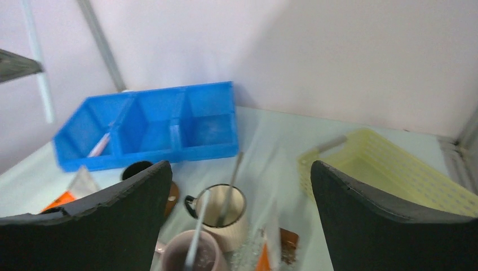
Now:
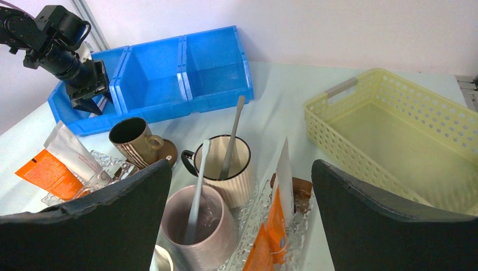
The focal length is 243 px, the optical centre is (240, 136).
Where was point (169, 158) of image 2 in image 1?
[172, 198]
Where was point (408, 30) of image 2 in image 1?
[394, 93]
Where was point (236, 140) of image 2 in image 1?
[233, 190]
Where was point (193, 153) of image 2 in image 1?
[193, 199]
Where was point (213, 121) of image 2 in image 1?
[215, 165]
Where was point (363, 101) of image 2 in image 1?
[352, 155]
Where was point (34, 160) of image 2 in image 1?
[57, 201]
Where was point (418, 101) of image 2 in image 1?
[400, 161]
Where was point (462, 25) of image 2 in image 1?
[439, 94]
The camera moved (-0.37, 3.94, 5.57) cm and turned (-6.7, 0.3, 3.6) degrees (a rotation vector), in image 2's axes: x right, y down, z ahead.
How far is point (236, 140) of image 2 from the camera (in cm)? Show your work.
Same point in image 1: (233, 190)
Lens distortion: small
Corrected for the turn = (233, 190) rotated by (6.7, -0.3, -3.6) degrees = (234, 161)
Parallax in y = 161 - 140 = 21 px
Pixels from centre = 161 - 136 = 25 px
Depth = (focal length * move down - pixels from centre * move ahead) / parallax = (243 * 3.94 - 25 * 5.57) / 21 = (957.42 - 139.25) / 21 = 818.17 / 21 = 39.0 cm
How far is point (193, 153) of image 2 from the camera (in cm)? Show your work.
Same point in image 1: (193, 199)
Lens distortion: small
Corrected for the turn = (193, 199) rotated by (6.7, -0.3, -3.6) degrees = (196, 172)
Parallax in y = 172 - 153 = 19 px
Pixels from centre = 172 - 136 = 36 px
Depth = (focal length * move down - pixels from centre * move ahead) / parallax = (243 * 3.94 - 36 * 5.57) / 19 = (957.42 - 200.52) / 19 = 756.9 / 19 = 39.8 cm
